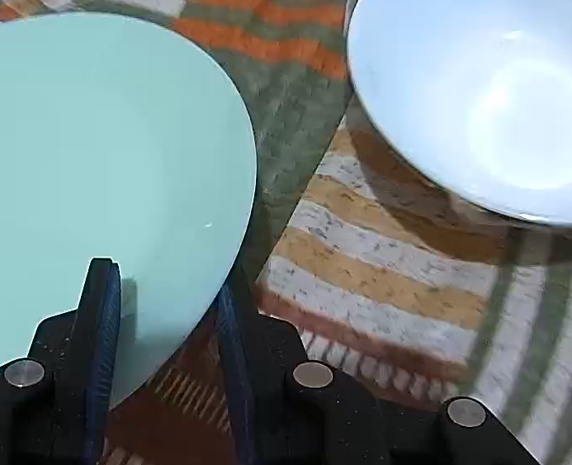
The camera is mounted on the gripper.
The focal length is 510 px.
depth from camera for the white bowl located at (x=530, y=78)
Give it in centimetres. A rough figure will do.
20 cm.
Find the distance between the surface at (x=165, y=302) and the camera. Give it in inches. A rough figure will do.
5 in.
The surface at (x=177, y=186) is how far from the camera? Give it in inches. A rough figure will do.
5 in.
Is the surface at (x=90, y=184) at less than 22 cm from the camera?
Yes.
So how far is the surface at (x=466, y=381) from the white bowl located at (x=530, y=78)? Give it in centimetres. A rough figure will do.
13 cm.
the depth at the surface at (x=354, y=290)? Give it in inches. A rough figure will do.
7 in.
